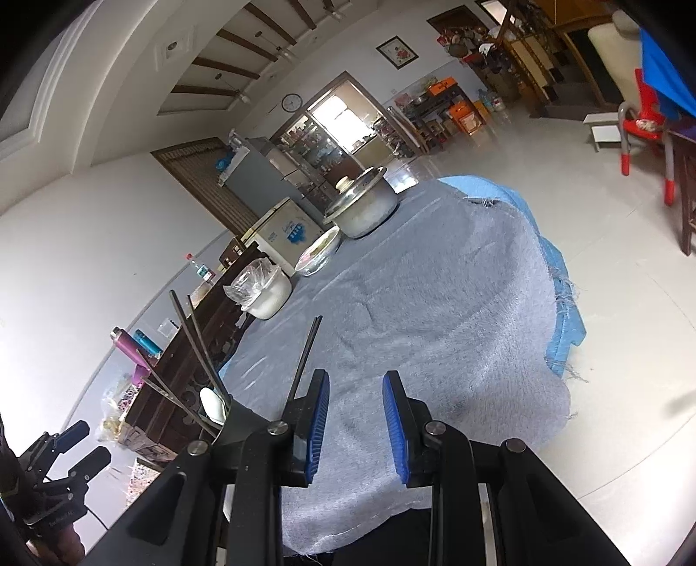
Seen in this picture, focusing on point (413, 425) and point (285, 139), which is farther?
point (285, 139)

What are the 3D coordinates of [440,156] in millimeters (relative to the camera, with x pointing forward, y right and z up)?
(3091, 1196, 2049)

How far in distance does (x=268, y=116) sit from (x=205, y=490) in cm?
531.3

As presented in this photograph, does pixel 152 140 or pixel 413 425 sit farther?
pixel 152 140

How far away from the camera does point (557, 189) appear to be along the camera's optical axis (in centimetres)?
107.8

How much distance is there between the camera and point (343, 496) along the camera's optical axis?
198 mm

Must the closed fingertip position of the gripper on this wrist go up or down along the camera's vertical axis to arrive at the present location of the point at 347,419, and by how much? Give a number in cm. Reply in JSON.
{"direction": "down", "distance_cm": 8.4}

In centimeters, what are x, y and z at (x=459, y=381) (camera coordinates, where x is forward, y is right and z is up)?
(20.6, 8.9, -6.2)

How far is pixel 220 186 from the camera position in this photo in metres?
2.870

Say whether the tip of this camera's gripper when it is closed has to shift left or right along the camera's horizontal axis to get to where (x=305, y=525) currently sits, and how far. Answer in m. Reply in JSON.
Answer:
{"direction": "left", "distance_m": 0.050}

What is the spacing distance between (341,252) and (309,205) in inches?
99.54

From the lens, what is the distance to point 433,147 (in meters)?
3.763

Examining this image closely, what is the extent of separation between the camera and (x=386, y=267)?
0.454m

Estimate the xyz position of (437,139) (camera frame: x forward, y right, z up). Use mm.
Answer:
(3483, 1334, 2639)

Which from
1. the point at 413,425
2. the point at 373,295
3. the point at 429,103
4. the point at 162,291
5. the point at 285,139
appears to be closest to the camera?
the point at 413,425

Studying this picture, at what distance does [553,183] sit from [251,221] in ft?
10.297

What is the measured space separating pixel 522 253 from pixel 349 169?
4.787m

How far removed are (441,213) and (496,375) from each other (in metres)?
0.335

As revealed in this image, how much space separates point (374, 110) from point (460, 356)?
16.659ft

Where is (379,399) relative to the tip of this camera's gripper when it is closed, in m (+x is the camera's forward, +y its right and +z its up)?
(0.130, 0.026, -0.056)

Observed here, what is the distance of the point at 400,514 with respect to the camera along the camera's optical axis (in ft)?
0.609

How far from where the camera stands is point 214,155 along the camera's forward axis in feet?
10.117

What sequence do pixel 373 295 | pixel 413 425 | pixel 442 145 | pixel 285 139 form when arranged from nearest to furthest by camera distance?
pixel 413 425 < pixel 373 295 < pixel 442 145 < pixel 285 139

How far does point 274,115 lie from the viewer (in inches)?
148.14

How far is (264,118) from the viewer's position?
3782mm

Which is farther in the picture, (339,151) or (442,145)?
(339,151)

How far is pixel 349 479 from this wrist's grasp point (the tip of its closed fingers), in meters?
0.145
